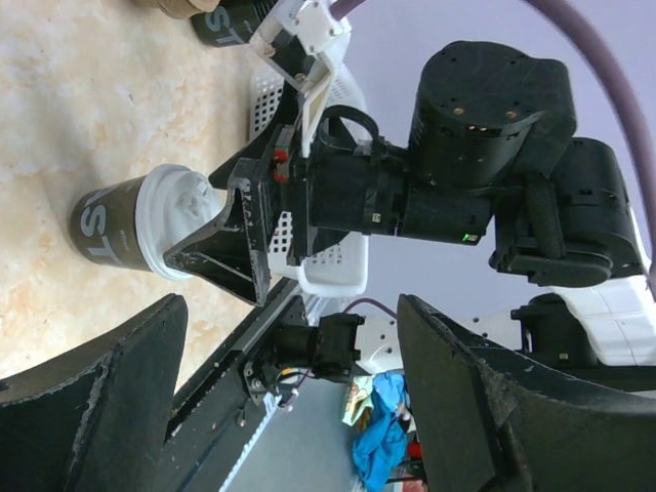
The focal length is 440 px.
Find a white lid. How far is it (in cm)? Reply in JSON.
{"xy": [178, 204], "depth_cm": 33.1}
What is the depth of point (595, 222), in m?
0.234
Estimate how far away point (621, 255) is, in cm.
24.5
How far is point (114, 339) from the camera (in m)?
0.101
